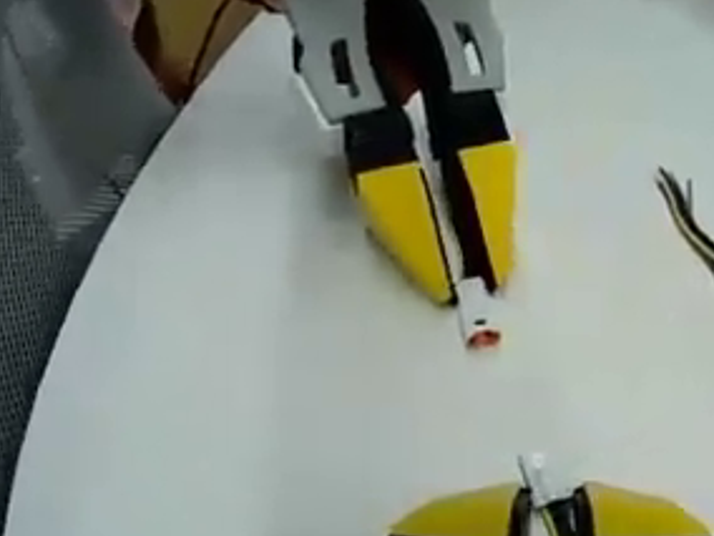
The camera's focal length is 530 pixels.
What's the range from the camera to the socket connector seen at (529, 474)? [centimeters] 12.5
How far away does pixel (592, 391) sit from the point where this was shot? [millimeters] 139
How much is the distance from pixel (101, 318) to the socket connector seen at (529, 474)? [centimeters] 18.2
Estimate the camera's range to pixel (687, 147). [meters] 0.223
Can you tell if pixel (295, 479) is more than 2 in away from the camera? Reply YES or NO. YES
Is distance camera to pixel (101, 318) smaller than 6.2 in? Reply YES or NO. NO
